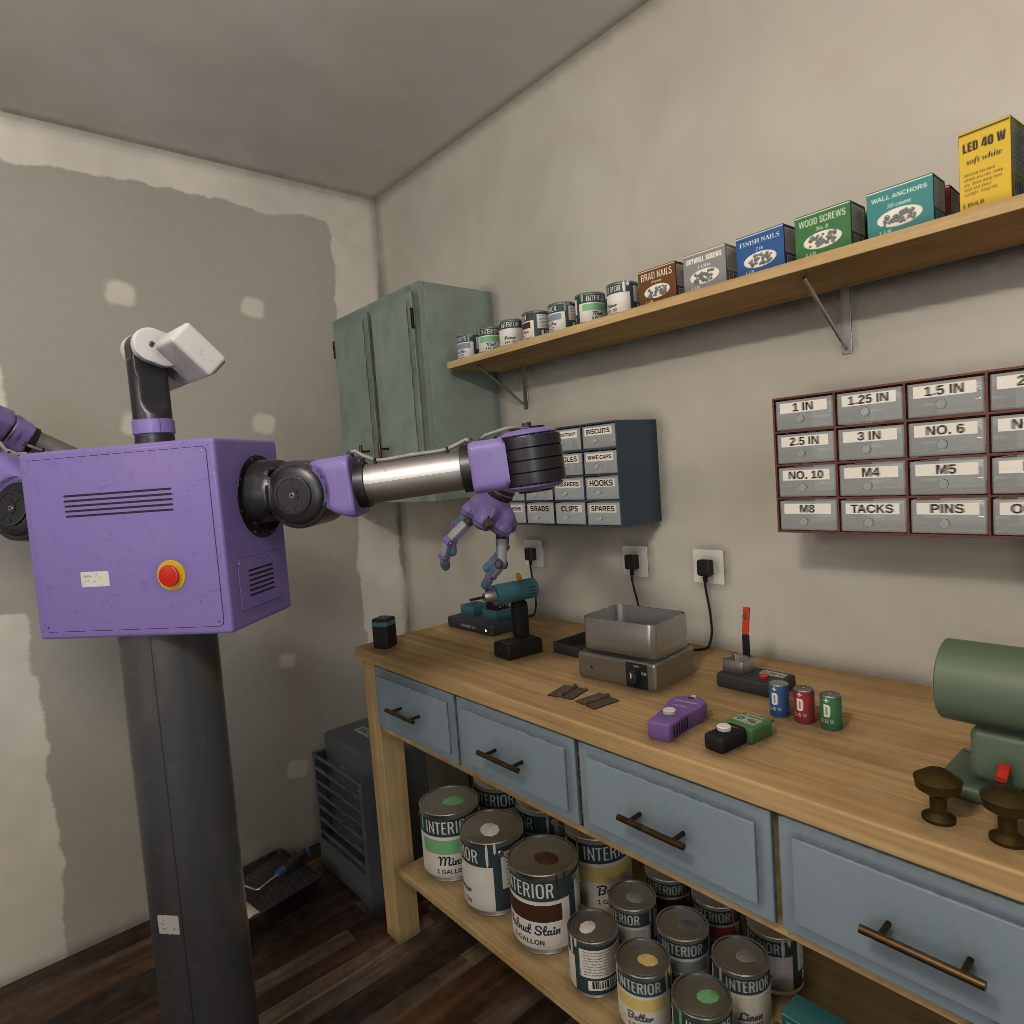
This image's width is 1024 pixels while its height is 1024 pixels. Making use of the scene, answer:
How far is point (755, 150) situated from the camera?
139.5 cm

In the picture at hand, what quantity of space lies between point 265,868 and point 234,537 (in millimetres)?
1713

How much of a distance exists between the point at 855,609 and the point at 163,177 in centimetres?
232.8

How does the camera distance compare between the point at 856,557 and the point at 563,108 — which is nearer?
the point at 856,557

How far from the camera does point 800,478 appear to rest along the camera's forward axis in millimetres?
1232

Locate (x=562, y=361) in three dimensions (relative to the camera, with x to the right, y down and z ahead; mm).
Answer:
(146, -436, 1882)

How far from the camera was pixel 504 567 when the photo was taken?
4.737 feet

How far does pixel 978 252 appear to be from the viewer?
110.4cm

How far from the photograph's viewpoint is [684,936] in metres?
1.35

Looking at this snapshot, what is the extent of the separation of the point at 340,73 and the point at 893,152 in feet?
4.54

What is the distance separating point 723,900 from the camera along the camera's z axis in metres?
1.02

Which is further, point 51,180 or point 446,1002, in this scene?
point 51,180

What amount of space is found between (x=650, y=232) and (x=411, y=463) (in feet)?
3.23

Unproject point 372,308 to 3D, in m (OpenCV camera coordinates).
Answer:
(-0.453, -0.660, 2.110)

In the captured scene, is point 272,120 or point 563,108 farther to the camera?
point 272,120

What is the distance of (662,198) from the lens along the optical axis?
1579mm

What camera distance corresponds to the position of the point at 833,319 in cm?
131.0

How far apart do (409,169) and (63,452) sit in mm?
1758

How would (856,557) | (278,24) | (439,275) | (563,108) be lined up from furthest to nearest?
(439,275) → (563,108) → (278,24) → (856,557)

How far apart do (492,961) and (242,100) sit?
2.49 meters

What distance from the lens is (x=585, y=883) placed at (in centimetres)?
161.6

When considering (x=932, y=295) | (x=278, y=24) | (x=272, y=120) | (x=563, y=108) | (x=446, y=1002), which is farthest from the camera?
(x=272, y=120)

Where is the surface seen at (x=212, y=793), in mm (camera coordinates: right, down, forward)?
(-498, 468, 1081)
